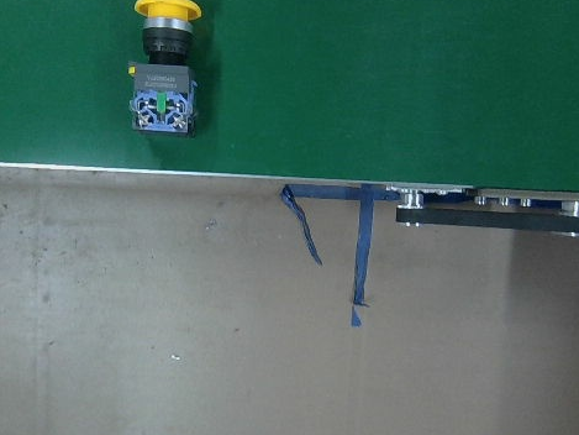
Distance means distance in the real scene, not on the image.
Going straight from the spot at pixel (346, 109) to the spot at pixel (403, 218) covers 8.6 centimeters.
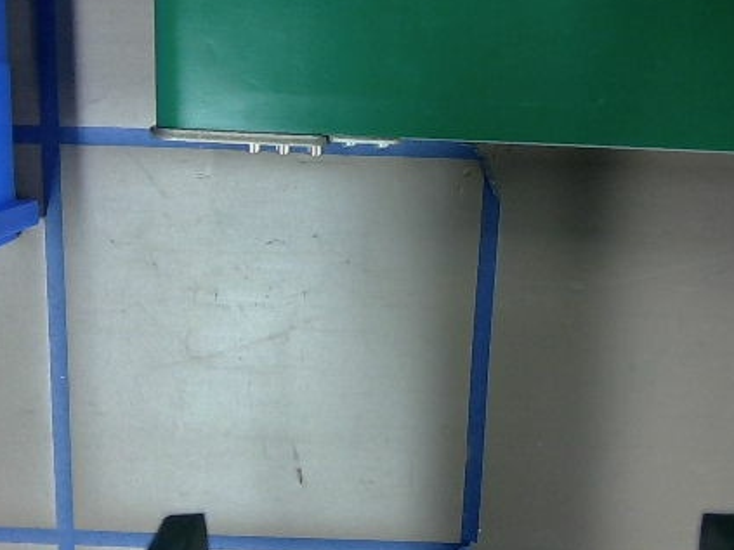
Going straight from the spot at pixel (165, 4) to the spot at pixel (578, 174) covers 22.8 centimeters.
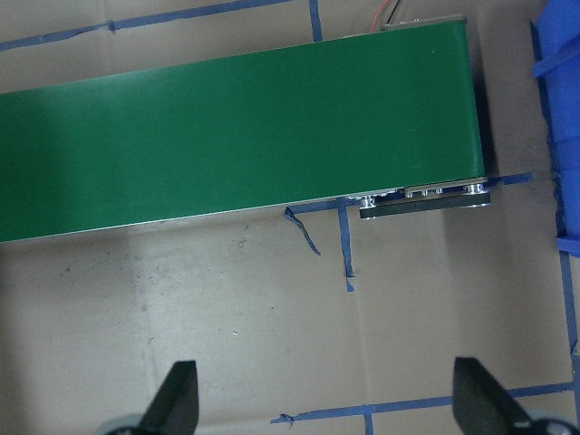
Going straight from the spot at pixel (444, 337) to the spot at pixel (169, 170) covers 35.2 centimeters.
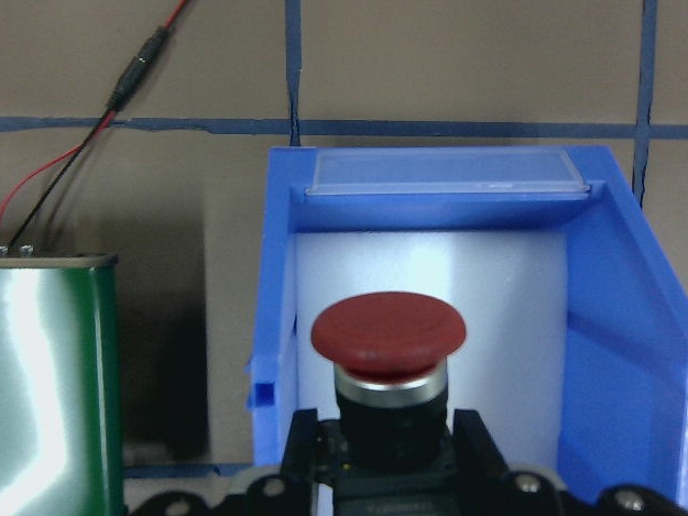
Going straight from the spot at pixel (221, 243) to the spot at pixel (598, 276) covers 23.6 centimeters.
